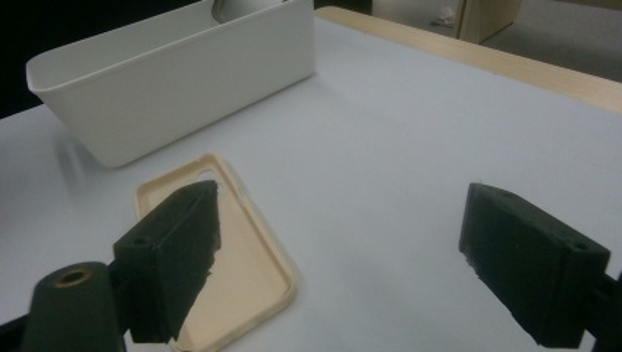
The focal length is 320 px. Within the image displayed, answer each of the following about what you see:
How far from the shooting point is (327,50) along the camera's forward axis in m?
0.439

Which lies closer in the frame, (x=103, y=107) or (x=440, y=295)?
(x=440, y=295)

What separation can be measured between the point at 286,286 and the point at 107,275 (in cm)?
15.7

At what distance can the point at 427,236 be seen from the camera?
22.2cm

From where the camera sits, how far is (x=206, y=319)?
0.654 feet

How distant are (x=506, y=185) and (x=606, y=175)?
7.2 centimetres

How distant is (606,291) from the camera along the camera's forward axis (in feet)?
0.200

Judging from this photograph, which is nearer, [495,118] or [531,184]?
[531,184]

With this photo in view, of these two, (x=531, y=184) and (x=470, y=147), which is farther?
(x=470, y=147)

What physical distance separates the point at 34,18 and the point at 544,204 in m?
0.635

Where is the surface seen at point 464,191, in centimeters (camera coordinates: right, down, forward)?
(11.9, 1.1, 24.5)

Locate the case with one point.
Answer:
(220,248)

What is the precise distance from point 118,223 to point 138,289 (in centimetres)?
23.7

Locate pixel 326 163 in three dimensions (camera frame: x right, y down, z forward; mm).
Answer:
(15, -12, 286)

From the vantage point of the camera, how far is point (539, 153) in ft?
0.861

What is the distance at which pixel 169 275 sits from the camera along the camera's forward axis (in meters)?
0.068

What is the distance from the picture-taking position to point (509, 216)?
2.99 inches

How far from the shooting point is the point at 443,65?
0.379 meters
